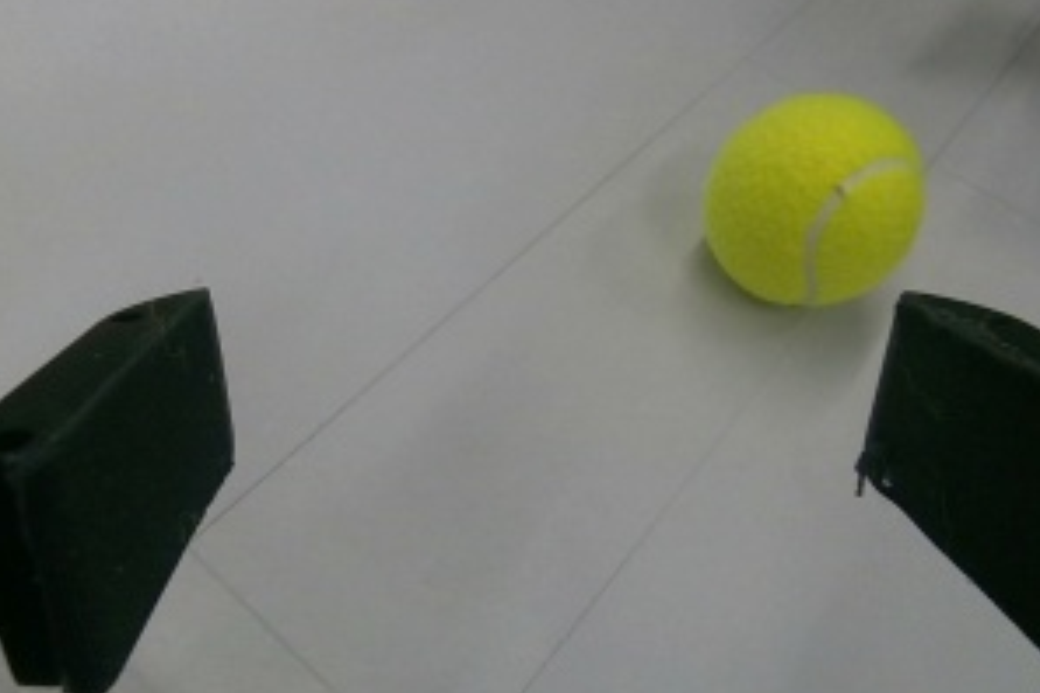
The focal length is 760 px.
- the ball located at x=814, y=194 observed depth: 21.6 cm.
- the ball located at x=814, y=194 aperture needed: 6.2 cm.
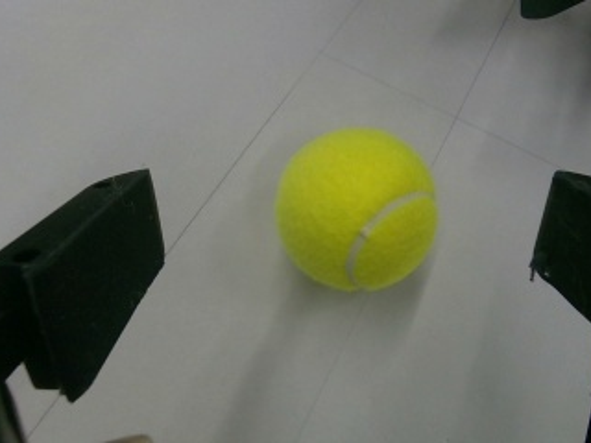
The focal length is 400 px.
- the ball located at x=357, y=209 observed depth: 13.8 cm.
